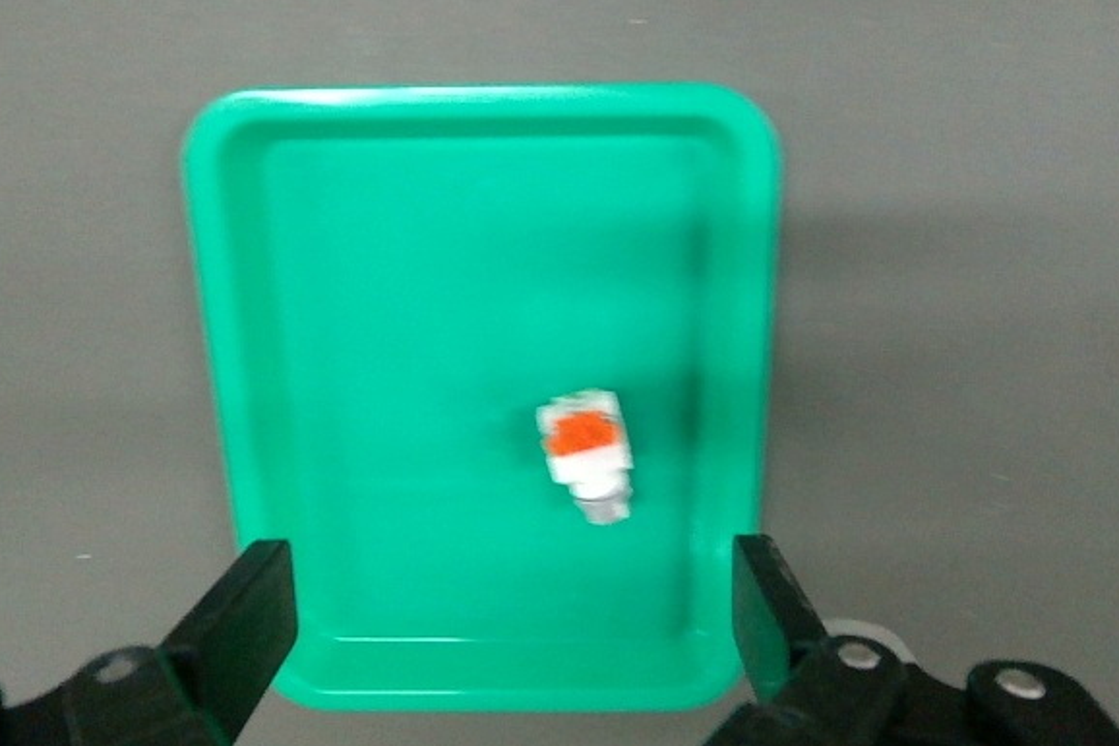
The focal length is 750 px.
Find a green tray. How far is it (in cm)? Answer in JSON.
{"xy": [430, 260], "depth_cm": 36.9}
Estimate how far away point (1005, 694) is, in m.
0.095
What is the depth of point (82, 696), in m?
0.099
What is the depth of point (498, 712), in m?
0.413
